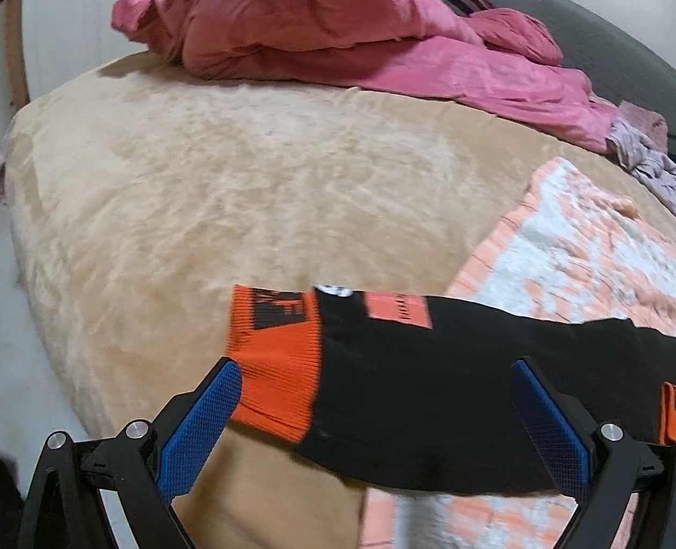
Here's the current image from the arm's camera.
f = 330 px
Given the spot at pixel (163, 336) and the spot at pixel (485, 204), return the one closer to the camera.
the spot at pixel (163, 336)
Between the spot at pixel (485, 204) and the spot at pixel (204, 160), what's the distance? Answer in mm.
301 mm
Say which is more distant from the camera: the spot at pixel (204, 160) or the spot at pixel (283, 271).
the spot at pixel (204, 160)
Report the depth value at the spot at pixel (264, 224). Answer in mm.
258 mm
